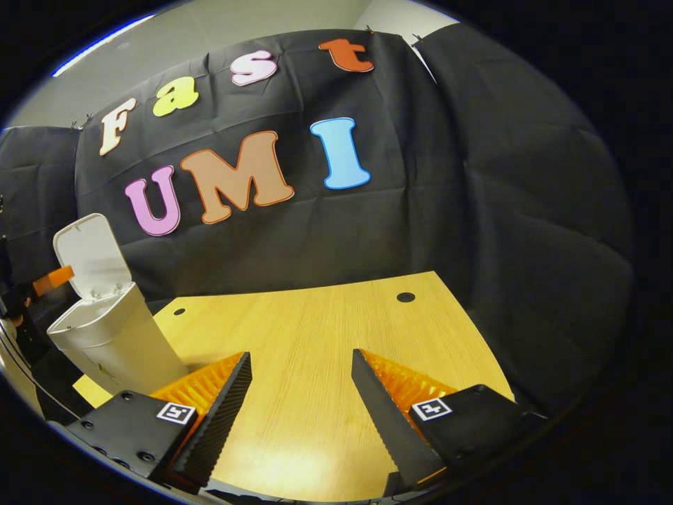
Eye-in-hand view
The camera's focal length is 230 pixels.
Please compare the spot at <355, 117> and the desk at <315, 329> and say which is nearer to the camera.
the desk at <315, 329>

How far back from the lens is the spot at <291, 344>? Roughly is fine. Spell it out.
fifty centimetres

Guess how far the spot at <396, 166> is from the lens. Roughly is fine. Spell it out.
seventy-seven centimetres

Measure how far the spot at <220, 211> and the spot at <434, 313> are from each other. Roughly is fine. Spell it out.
seventy-nine centimetres

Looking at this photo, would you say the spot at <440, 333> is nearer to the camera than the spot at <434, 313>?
yep

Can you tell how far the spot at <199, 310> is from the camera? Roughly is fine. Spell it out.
seventy-two centimetres

